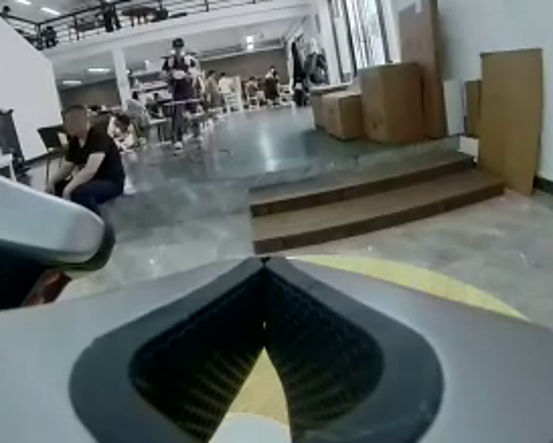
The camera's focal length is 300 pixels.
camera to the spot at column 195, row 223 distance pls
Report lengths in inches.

95.2 in.

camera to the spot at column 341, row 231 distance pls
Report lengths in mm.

1880 mm.

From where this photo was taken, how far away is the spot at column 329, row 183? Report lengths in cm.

221.4 cm.

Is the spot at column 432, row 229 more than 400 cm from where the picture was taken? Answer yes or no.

No.

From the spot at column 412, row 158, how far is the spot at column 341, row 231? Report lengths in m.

0.960 m.

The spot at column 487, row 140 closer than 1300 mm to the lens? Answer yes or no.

No.

